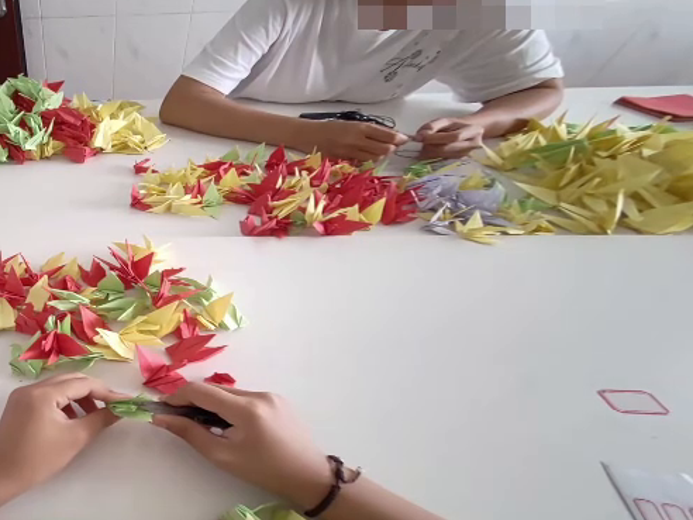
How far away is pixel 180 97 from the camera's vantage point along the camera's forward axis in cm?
80.4

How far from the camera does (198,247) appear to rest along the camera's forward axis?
0.522 metres

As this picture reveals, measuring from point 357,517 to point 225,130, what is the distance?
72.8 centimetres

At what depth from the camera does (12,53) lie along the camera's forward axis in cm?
133.0

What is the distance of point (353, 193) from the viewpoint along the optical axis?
0.647 metres

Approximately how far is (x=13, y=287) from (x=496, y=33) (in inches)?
36.72

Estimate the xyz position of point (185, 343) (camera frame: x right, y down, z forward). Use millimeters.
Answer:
(-114, 90, 370)

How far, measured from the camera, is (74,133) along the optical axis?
24.77 inches

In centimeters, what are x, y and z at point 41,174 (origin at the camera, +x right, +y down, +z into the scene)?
(-40.6, -18.9, 58.6)

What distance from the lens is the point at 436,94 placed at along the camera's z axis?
114.5 cm

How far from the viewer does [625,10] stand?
8.249 ft

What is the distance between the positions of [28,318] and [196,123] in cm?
61.0

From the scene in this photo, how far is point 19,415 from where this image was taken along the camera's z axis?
0.720 ft

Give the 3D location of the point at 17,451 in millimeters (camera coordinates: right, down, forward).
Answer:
(-172, 153, 208)

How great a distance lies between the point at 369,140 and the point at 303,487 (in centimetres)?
62.3

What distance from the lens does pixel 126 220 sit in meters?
0.541
